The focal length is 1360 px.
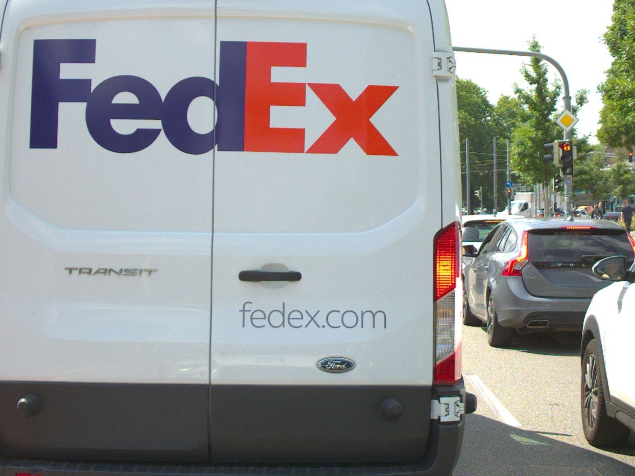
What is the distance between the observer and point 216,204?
17.0ft

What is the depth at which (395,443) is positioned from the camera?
5.13 metres

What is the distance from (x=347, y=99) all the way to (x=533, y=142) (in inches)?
1431

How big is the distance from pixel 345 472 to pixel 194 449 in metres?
0.57

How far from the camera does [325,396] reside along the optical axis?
16.7 ft

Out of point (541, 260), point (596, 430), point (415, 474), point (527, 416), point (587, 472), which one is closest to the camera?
point (415, 474)

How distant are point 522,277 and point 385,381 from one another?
9.64 meters

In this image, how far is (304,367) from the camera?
5.14m

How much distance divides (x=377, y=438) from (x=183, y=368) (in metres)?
0.77

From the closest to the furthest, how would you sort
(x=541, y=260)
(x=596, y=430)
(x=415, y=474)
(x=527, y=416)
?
(x=415, y=474) → (x=596, y=430) → (x=527, y=416) → (x=541, y=260)

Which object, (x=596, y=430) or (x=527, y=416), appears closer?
(x=596, y=430)

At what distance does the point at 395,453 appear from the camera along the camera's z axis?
16.6ft

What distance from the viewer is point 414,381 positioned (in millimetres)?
5185

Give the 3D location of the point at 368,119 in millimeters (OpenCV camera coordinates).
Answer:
(195, -449, 5198)

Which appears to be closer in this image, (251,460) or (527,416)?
(251,460)

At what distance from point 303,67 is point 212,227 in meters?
0.71

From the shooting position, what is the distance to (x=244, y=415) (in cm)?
508

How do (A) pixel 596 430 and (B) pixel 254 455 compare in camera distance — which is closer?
(B) pixel 254 455

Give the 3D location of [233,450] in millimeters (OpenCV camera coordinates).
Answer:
(-315, 793, 5115)

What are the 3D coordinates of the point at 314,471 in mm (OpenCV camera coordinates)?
(-11, 869, 5095)

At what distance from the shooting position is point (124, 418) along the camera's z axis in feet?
17.1

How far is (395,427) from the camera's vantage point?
5.11 metres

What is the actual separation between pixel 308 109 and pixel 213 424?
4.07ft
